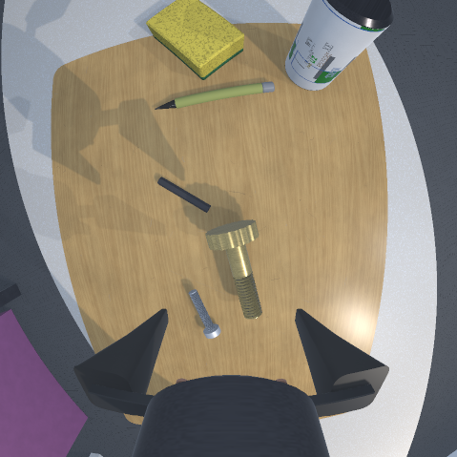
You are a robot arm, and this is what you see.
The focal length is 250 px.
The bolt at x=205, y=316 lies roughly eleven centimetres from the fingertips.
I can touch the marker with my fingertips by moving one centimetre left, seventeen centimetres up and eleven centimetres forward.
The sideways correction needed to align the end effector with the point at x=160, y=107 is seven centimetres left.
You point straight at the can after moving seven centimetres right and nineteen centimetres up.
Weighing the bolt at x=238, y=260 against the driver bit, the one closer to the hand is the bolt.
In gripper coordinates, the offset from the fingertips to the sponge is three centimetres left, twenty-three centimetres up and nine centimetres forward.
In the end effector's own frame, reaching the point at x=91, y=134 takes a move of sixteen centimetres left, fourteen centimetres up and twelve centimetres forward.
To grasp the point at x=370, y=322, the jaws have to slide right.
